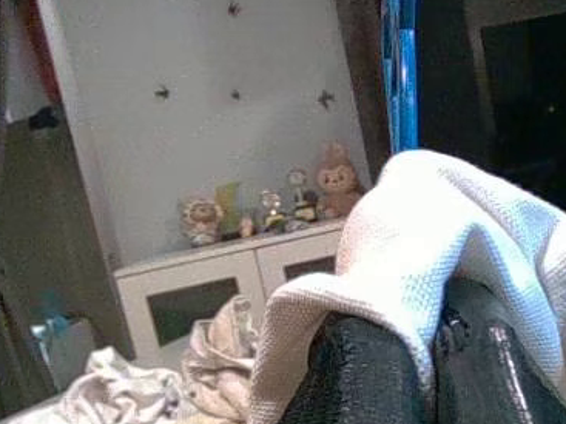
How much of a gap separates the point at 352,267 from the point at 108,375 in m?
0.84

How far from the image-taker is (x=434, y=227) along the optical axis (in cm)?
9.2

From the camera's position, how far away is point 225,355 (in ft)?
2.74

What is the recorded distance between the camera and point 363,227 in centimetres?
10.0

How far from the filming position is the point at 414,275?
0.08 m

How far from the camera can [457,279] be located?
0.09 m

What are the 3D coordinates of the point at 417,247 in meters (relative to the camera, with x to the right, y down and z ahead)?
(0.019, 0.005, 0.087)

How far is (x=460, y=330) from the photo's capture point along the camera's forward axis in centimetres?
7.3

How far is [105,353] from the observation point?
94.6 centimetres

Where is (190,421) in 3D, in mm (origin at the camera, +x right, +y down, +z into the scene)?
(-122, 280, 826)

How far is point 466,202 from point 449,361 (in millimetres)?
38

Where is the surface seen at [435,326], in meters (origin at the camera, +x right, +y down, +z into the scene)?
(0.019, 0.014, 0.076)

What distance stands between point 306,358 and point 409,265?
0.061ft

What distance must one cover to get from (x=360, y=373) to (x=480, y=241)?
0.04m

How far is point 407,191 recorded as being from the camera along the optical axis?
0.10 metres

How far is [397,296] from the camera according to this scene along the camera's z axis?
0.249ft
